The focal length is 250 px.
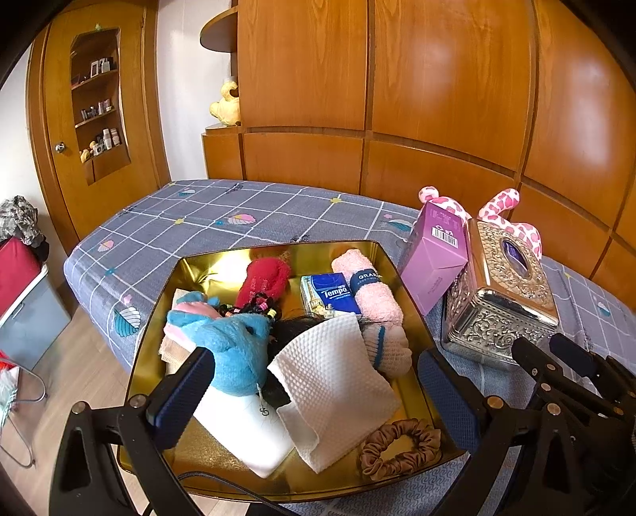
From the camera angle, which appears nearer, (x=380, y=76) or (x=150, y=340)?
(x=150, y=340)

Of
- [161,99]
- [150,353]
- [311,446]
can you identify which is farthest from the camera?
[161,99]

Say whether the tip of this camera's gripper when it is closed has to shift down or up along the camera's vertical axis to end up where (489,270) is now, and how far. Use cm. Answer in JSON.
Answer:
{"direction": "up", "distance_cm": 4.1}

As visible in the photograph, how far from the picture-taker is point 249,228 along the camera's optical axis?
17.65 inches

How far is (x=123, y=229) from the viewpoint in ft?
1.605

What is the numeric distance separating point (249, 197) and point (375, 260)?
0.398 m

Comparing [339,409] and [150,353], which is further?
[150,353]

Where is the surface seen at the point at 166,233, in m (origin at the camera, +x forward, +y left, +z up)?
(0.454, 0.323, 0.093)

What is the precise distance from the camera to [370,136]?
1.638 ft

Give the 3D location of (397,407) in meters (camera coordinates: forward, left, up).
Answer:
(0.185, -0.072, -0.115)

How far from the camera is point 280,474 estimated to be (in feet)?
0.481

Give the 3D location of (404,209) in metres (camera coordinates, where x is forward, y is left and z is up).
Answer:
(0.509, -0.199, 0.150)

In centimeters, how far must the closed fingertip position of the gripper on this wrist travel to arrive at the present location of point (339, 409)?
7.3

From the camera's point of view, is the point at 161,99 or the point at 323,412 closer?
the point at 323,412

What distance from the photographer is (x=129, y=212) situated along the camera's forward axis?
0.568 metres

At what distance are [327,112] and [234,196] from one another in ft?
1.052

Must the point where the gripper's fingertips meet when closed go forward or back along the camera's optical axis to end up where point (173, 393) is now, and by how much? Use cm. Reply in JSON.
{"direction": "back", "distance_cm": 6.3}

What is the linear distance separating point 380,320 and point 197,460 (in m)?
0.222

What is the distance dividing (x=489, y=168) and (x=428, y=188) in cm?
24.9

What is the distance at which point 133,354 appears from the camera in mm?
242

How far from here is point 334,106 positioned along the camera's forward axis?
1.577 feet

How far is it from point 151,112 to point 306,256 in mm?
1900

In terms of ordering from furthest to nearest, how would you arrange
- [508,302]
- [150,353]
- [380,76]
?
1. [380,76]
2. [150,353]
3. [508,302]

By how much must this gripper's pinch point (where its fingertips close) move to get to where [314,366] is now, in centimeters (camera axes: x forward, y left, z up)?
(3.9, 0.1, -3.1)

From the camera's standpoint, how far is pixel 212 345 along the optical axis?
0.491ft

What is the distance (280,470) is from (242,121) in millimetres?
797

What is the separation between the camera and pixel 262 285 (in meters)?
0.275
